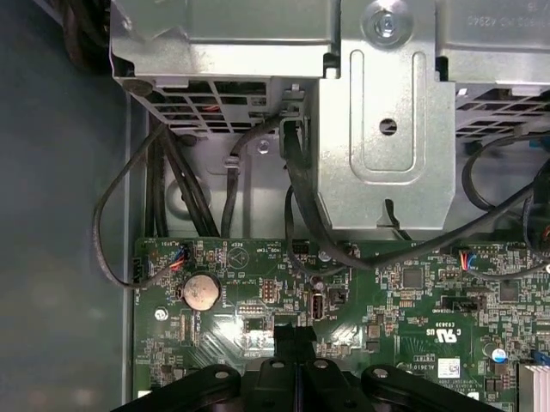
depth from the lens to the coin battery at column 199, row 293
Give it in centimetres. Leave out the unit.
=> 19.2
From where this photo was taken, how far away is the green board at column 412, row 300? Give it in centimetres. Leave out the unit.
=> 20.0
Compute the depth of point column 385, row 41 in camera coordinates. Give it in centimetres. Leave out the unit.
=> 11.9
